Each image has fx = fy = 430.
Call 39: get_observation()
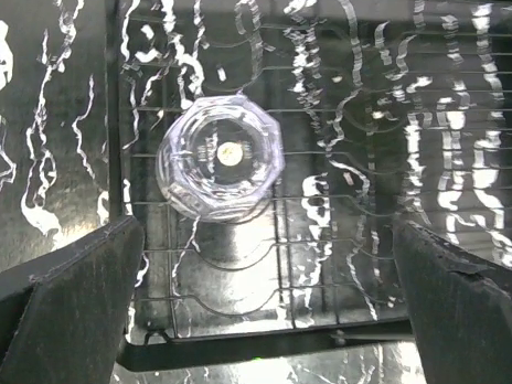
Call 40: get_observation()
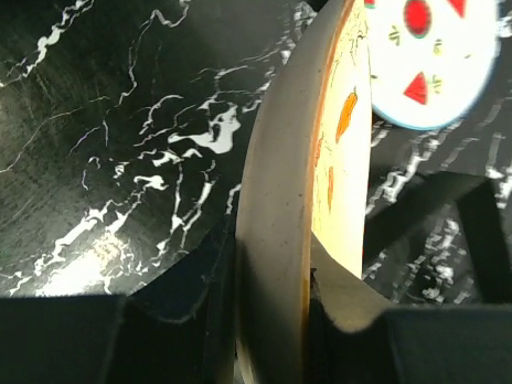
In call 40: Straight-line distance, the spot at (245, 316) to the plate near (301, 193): 36 mm.
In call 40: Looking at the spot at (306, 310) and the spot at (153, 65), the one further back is the spot at (153, 65).
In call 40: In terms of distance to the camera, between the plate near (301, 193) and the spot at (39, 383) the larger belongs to the plate near (301, 193).
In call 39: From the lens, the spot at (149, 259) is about 342 mm away.
